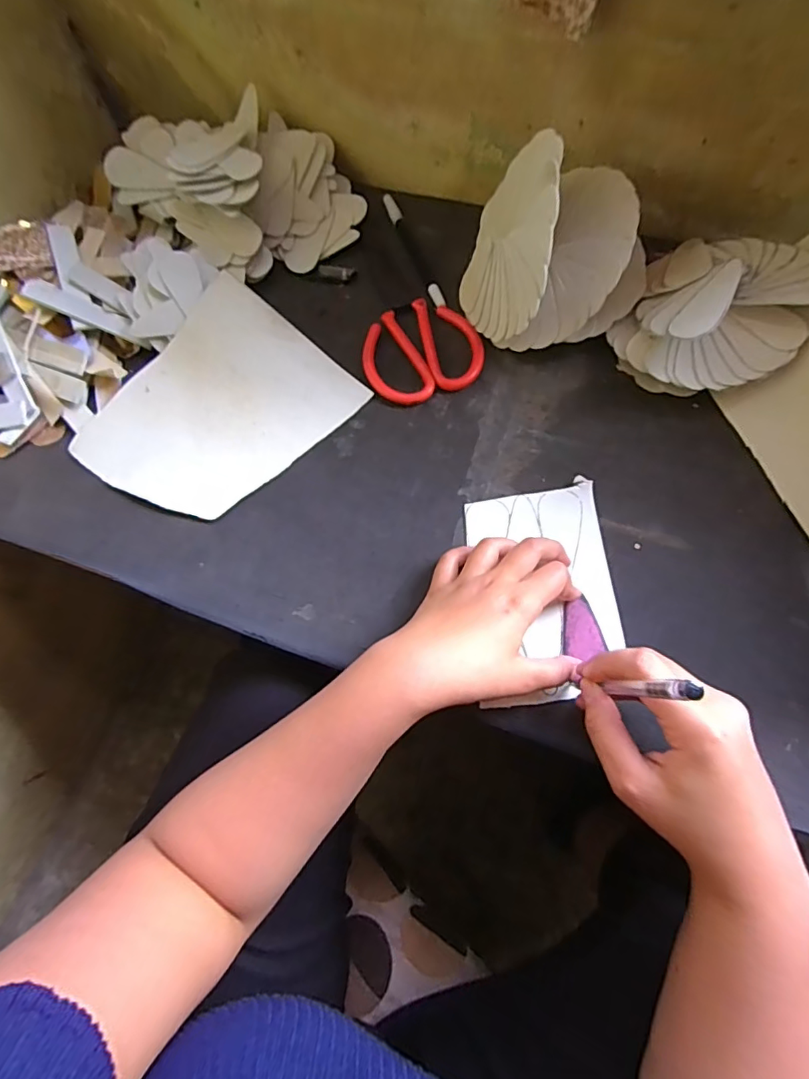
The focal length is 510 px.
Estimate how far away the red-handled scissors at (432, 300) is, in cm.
45.9
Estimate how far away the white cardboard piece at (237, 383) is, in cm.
41.9
